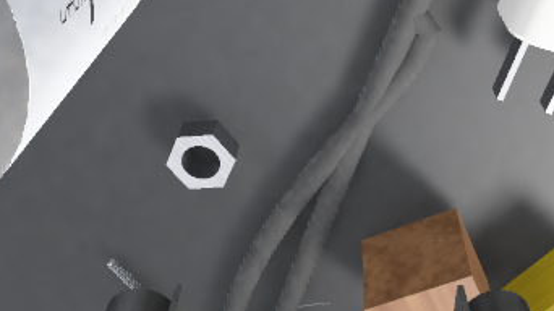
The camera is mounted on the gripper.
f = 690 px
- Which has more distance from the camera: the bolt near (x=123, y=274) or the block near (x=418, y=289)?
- Of the block near (x=418, y=289) and the bolt near (x=123, y=274), the one sitting further away is the bolt.
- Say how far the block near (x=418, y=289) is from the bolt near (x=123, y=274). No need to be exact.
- The block near (x=418, y=289) and the bolt near (x=123, y=274) sit about 91 mm from each other.
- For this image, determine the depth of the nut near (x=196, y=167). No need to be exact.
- Seen from the camera, the nut near (x=196, y=167) lies at a depth of 192 mm.
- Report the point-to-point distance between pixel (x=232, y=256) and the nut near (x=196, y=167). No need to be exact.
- The distance from pixel (x=232, y=256) to the nut near (x=196, y=167) is 35 mm.
